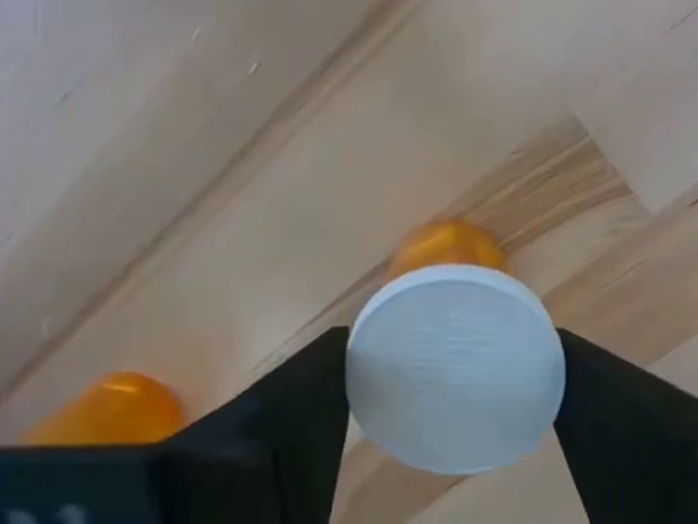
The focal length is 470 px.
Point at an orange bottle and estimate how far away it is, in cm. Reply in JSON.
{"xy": [455, 366], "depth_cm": 9.0}
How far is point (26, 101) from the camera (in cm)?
14.6
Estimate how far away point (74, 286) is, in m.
0.165
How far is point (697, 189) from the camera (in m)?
0.141
